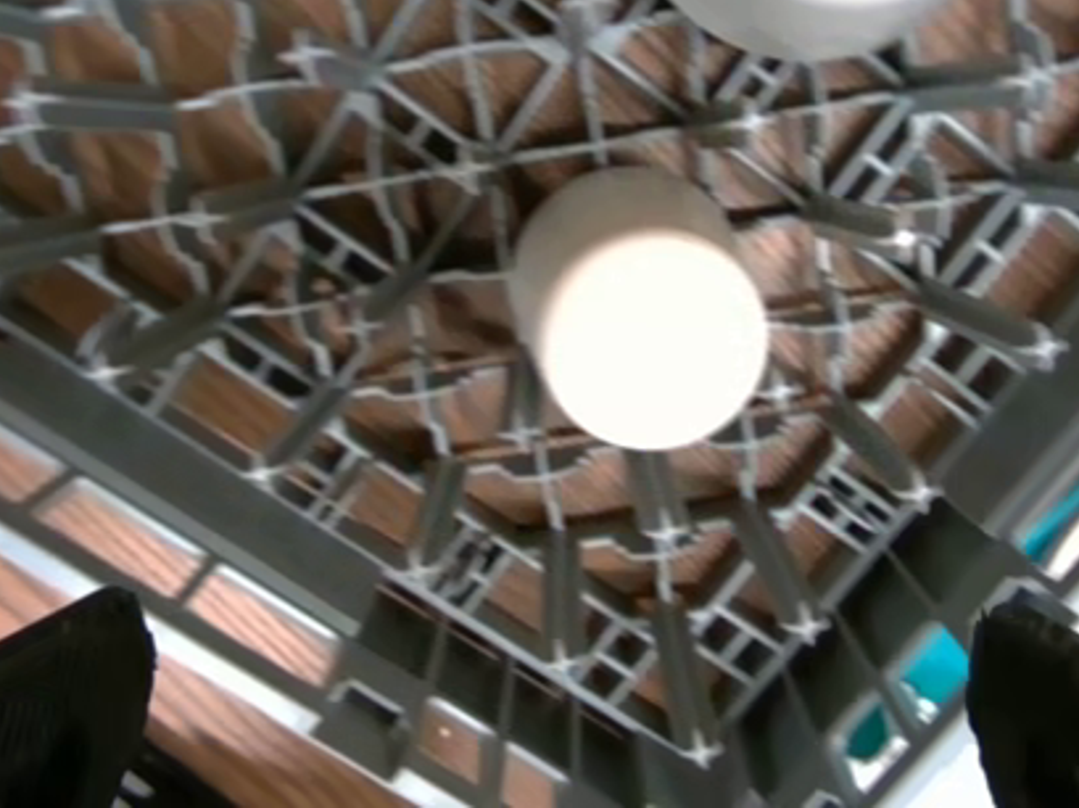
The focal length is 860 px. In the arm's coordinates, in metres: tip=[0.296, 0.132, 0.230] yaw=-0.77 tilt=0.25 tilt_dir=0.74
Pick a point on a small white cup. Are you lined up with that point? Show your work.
Small white cup: at (634, 297)
Spot straight below the gripper: (553, 374)
Error right in the picture ~ 0.020 m
Error up in the picture ~ 0.019 m
Picture right, in the arm's axes = (cos(yaw), sin(yaw)) = (cos(-0.77), sin(-0.77)) = (0.718, -0.696)
Picture up, in the arm's axes = (-sin(yaw), cos(yaw)) = (0.696, 0.718)
Move = error right * picture right + error up * picture up = 0.020 * (0.718, -0.696) + 0.019 * (0.696, 0.718) = (0.028, 0.000) m
Target = tip + move = (0.296, 0.132) + (0.028, 0.000) = (0.324, 0.132) m
Length of the move = sqrt(0.028**2 + 0.000**2) = 0.028 m
Lined up (within 0.02 m)? 0.028 >= 0.02, so no
